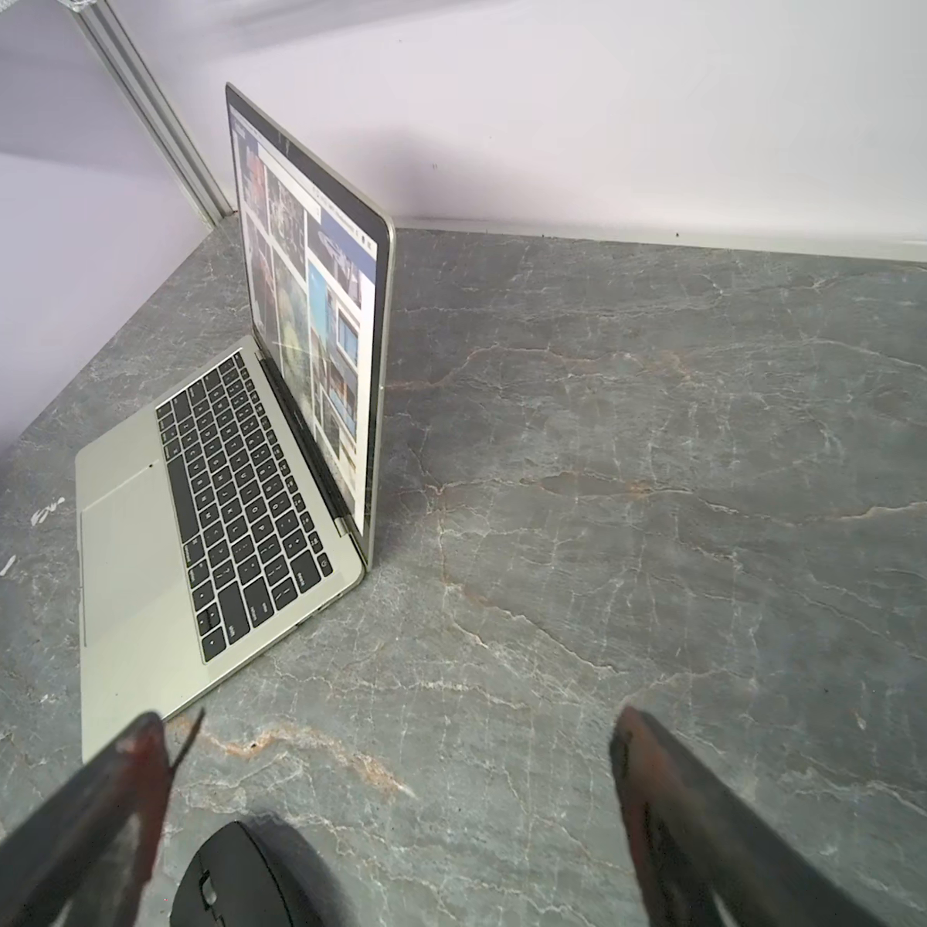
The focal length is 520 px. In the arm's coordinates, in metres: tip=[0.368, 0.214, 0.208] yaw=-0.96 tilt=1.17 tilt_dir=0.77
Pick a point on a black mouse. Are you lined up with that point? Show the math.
Black mouse: pixel (245, 875)
Spot straight below the gripper: (541, 841)
Offset right in the picture ≈ -0.141 m
Offset up in the picture ≈ -0.013 m
Picture right, in the arm's axes = (cos(yaw), sin(yaw)) = (cos(-0.96), sin(-0.96)) = (0.574, -0.819)
Picture up, in the arm's axes = (-sin(yaw), cos(yaw)) = (0.819, 0.574)
Move = offset right × picture right + offset up × picture up = -0.141 × (0.574, -0.819) + (-0.013) × (0.819, 0.574) = (-0.092, 0.108) m
Goal = tip + move = (0.368, 0.214) + (-0.092, 0.108) = (0.276, 0.322) m
Length of the move = √((-0.092)² + 0.108²) = 0.142 m
Lined up (within 0.02 m)? 0.142 ≥ 0.02, so no
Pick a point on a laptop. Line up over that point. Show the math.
Laptop: pixel (237, 497)
Spot straight below the gripper: (541, 841)
Offset right in the picture ≈ -0.203 m
Offset up in the picture ≈ 0.214 m
Picture right, in the arm's axes = (cos(yaw), sin(yaw)) = (cos(-0.96), sin(-0.96)) = (0.574, -0.819)
Picture up, in the arm's axes = (-sin(yaw), cos(yaw)) = (0.819, 0.574)
Move = offset right × picture right + offset up × picture up = -0.203 × (0.574, -0.819) + 0.214 × (0.819, 0.574) = (0.059, 0.289) m
Goal = tip + move = (0.368, 0.214) + (0.059, 0.289) = (0.427, 0.503) m
Length of the move = √(0.059² + 0.289²) = 0.295 m
Lined up before moving (within 0.02 m)? 0.295 ≥ 0.02, so no
